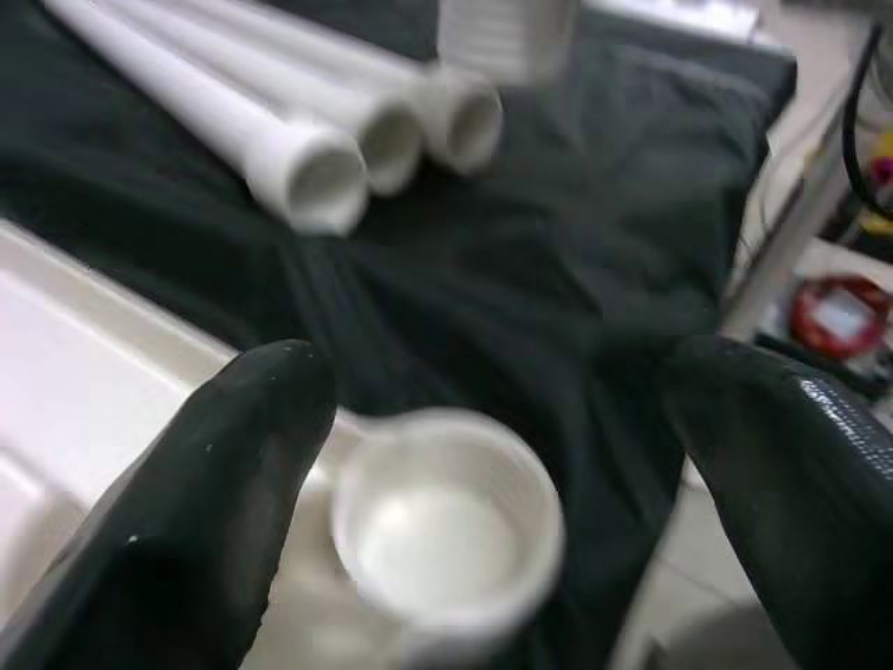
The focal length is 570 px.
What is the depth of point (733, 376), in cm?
8.2
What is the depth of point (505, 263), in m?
0.281
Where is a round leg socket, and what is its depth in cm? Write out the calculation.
Position in the image: (447, 536)
Endpoints: (356, 585), (544, 470)
Size in pixels = √((544 - 356)² + (585 - 470)²) = 220 px
True size ≈ 5.9 cm
Depth = focal length × true size / size in pixels = 570 × 5.9 / 220 = 15.3 cm
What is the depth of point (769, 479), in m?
0.072
